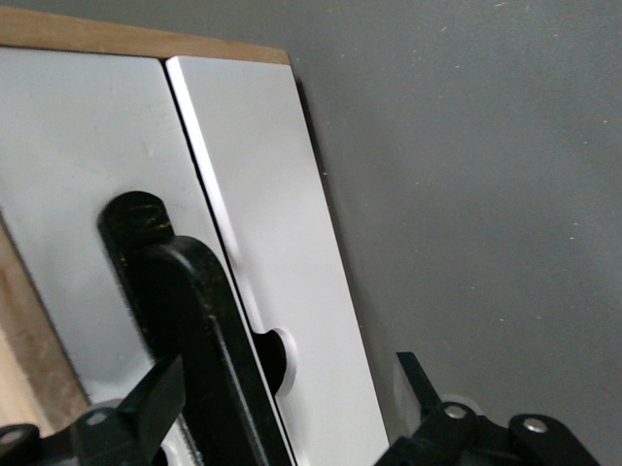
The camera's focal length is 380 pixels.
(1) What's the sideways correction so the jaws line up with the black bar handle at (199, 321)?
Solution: Left: 3.5 cm
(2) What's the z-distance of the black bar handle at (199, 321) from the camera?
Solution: 15.0 cm
